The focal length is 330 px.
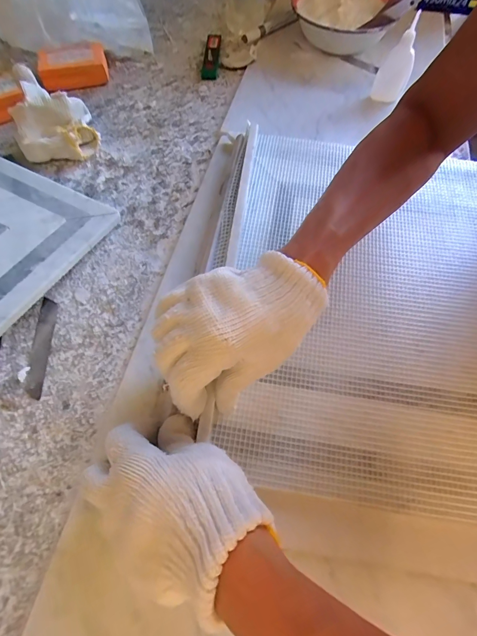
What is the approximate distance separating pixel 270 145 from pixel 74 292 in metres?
0.287

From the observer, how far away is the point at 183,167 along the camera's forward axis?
1.397ft

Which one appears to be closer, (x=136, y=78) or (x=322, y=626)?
(x=322, y=626)

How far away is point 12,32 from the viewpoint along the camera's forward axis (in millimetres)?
463

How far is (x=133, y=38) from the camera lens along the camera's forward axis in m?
0.524

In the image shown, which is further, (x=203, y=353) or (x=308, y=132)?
(x=308, y=132)

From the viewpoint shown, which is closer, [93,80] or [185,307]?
[185,307]

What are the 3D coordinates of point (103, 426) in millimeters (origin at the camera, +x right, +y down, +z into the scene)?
(-117, 94, 284)

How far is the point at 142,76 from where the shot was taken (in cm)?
50.8

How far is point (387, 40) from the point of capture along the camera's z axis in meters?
0.507

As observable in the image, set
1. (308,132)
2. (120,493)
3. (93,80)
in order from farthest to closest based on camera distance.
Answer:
(93,80) → (308,132) → (120,493)

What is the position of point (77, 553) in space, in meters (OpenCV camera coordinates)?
(-0.116, 0.170, 0.236)

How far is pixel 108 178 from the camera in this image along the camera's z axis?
1.365 feet

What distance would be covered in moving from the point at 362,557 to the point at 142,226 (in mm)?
374

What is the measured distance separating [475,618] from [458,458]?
102mm

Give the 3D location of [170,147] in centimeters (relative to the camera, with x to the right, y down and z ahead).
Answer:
(-9.1, -23.0, 44.2)

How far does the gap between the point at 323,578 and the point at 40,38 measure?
2.442 ft

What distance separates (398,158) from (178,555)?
31.5 centimetres

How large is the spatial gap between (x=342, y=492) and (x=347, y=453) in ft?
0.093

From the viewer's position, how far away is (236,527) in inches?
6.38

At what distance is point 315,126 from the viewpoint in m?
0.444

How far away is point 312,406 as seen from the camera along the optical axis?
27.3cm

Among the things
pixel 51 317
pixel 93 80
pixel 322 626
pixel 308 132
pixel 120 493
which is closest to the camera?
pixel 322 626
